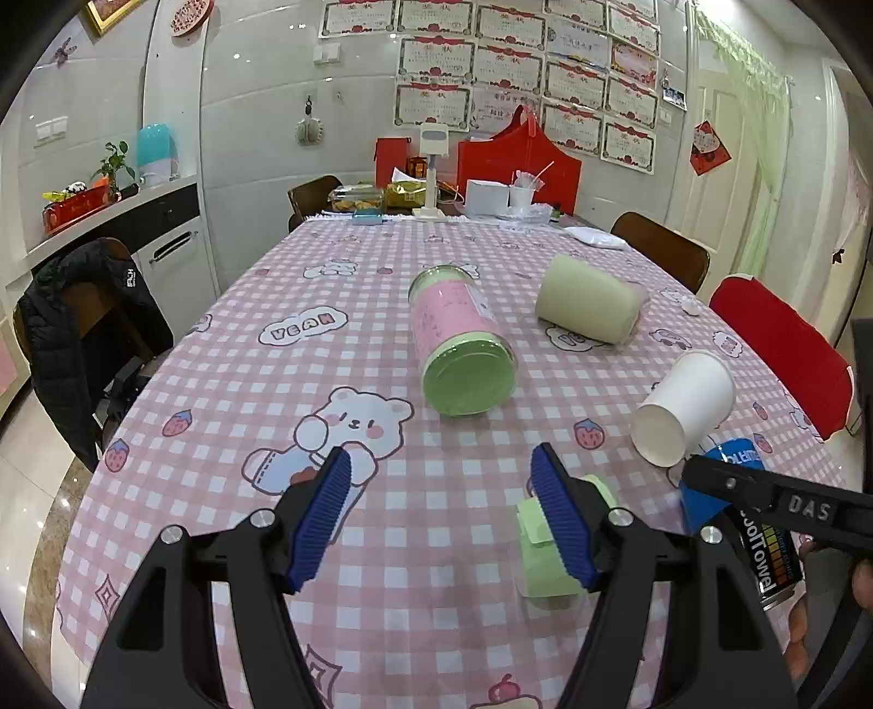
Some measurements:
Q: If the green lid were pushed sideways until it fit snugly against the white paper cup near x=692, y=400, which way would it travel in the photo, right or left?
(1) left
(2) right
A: 2
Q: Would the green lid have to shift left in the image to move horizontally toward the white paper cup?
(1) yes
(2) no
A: 2
